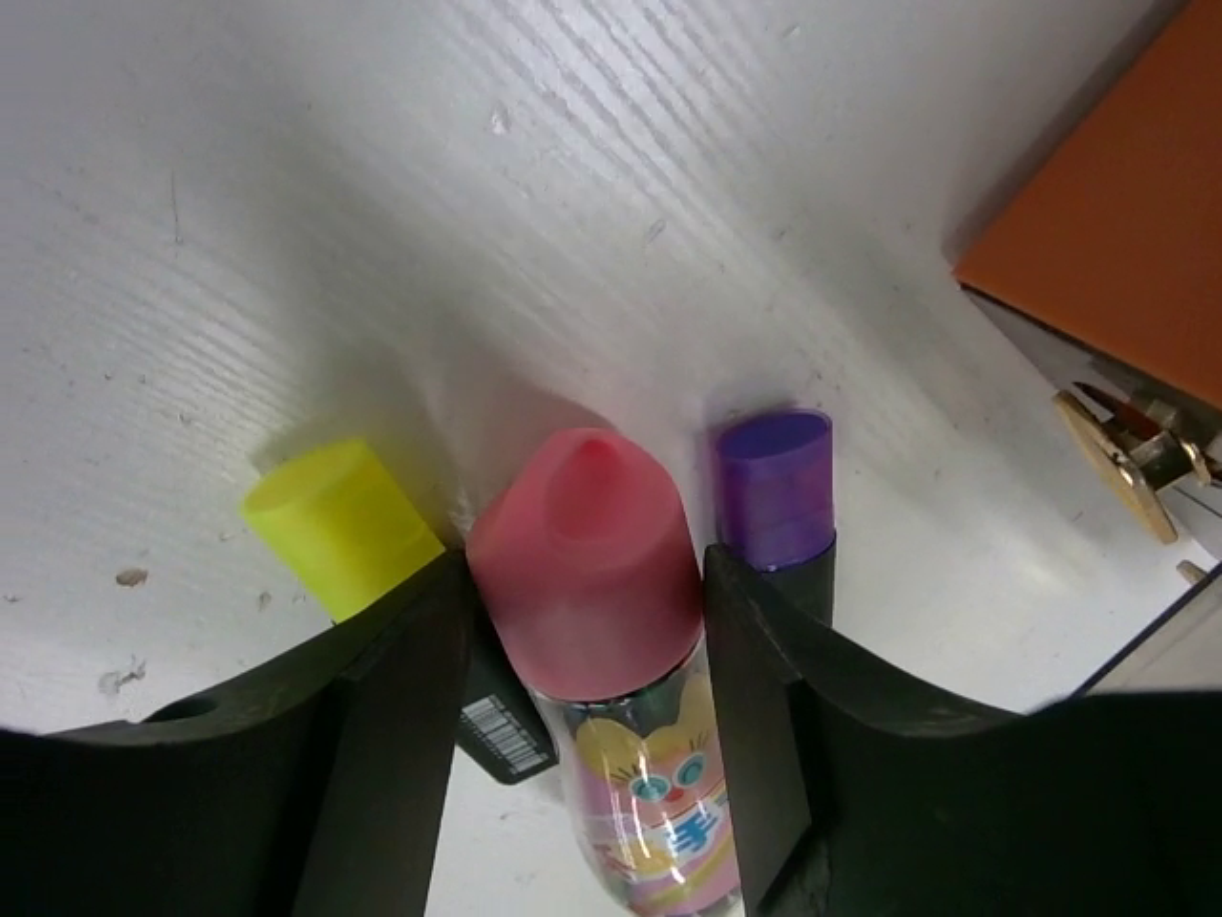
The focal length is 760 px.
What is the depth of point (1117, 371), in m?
0.123
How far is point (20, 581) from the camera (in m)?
0.140
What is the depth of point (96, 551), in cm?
14.1
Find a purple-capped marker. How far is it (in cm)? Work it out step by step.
Position in the image: (774, 457)
Edges: (719, 520), (833, 516)
Size in the image = √((833 − 719)² + (520 − 516)²) = 114 px
Physical size ≈ 2.5 cm
Distance from the camera = focal length × physical size ÷ size in the image = 760 × 2.5 ÷ 114 = 16.7 cm
